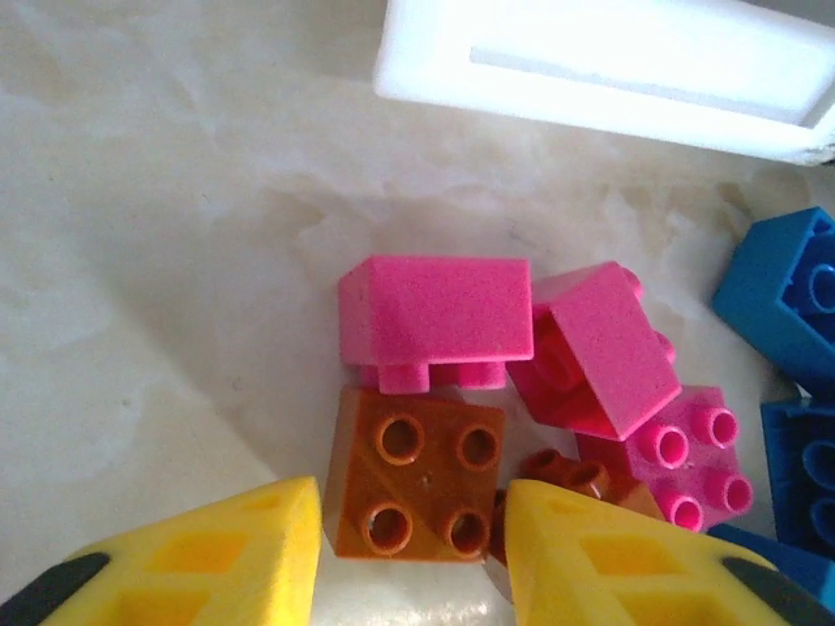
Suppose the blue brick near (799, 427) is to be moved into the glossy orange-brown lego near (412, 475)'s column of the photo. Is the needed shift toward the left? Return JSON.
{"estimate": "yes"}
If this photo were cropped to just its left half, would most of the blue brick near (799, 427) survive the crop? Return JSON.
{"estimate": "no"}
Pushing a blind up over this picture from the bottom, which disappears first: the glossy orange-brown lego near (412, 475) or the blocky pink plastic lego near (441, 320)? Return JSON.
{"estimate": "the glossy orange-brown lego"}
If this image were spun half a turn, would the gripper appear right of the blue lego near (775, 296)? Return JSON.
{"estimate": "yes"}
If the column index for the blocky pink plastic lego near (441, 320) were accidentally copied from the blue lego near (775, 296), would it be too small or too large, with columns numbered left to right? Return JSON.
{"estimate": "too large"}
